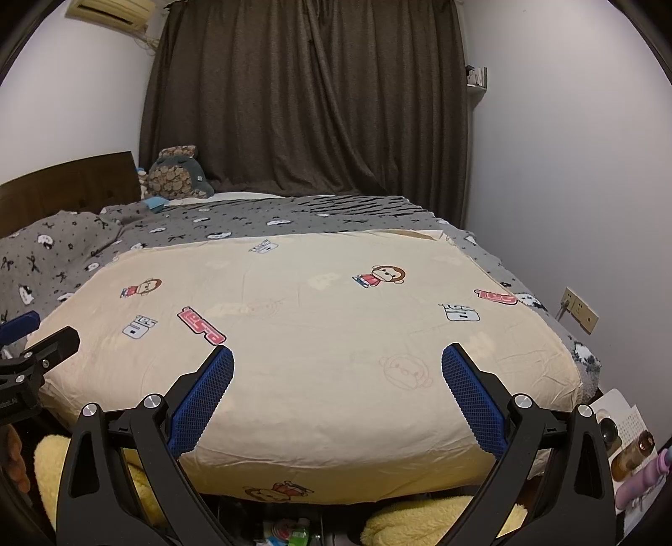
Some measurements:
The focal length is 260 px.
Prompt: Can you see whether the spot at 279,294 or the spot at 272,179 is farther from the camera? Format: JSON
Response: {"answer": "spot at 272,179"}

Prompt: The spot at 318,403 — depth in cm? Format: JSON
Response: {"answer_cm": 28.2}

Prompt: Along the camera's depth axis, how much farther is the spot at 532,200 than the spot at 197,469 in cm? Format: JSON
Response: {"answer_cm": 90.7}

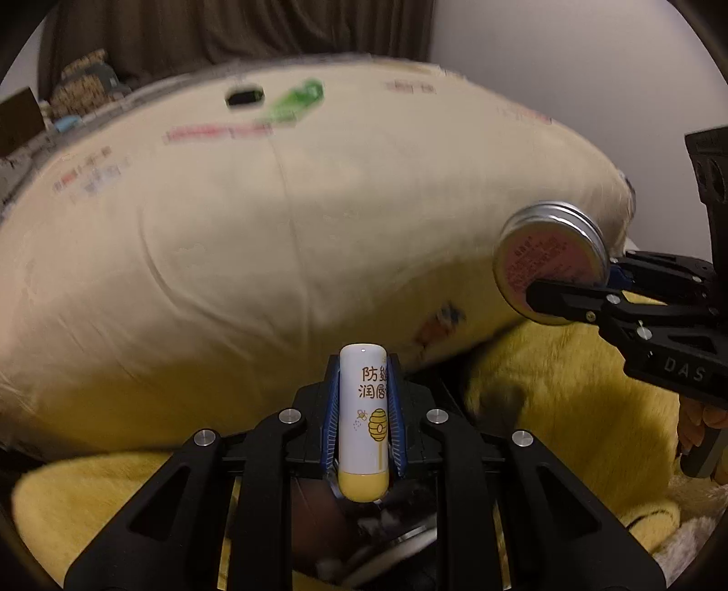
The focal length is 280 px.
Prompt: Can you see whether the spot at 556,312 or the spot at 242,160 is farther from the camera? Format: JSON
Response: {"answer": "spot at 242,160"}

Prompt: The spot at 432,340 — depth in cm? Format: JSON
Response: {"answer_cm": 27.7}

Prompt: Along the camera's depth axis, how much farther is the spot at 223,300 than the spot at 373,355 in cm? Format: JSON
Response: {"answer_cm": 4.2}

